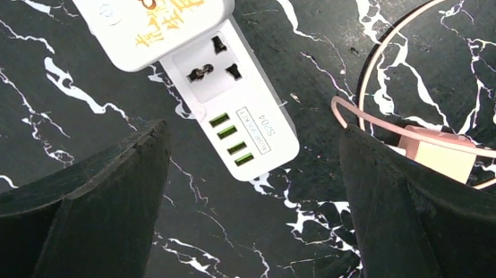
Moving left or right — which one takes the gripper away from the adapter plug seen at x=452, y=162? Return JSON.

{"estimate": "left"}

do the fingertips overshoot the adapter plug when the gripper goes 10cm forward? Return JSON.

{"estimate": true}

